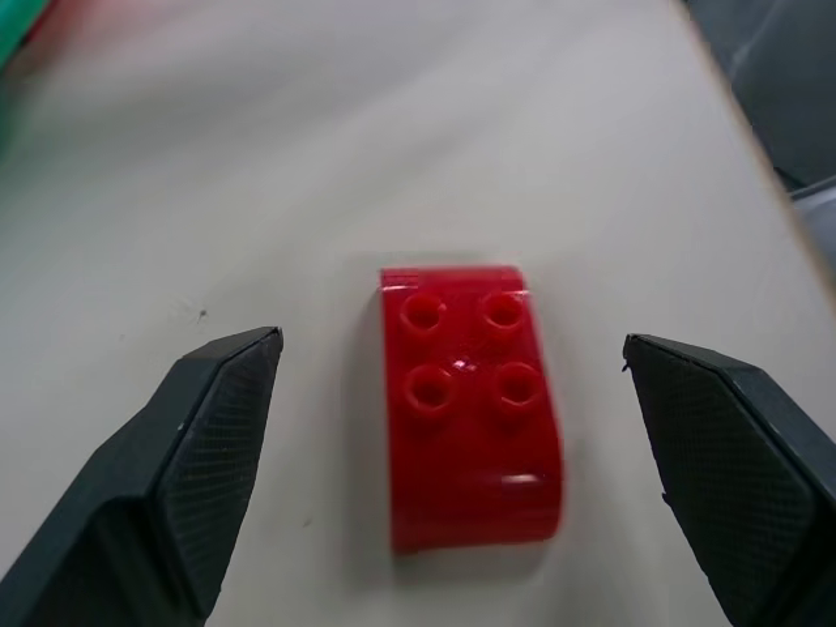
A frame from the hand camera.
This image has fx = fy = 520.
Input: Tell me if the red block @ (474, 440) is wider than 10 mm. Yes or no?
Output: Yes
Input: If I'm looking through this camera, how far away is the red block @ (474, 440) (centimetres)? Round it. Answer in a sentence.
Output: The range from the camera to the red block @ (474, 440) is 10 cm.
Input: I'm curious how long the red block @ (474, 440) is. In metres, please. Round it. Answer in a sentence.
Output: Along its longest axis, the red block @ (474, 440) measures 0.06 m.
